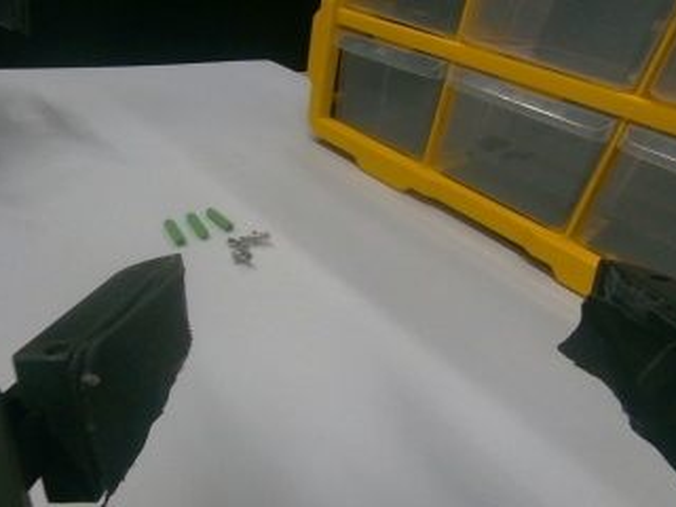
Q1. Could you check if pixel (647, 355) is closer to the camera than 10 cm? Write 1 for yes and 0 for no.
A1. 1

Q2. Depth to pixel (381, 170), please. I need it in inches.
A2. 15.4 in

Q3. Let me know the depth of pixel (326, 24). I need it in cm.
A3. 38.9 cm

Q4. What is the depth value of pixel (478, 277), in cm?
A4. 29.8 cm

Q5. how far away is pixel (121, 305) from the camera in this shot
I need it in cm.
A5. 7.2 cm

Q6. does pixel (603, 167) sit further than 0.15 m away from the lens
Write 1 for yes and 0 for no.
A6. 1

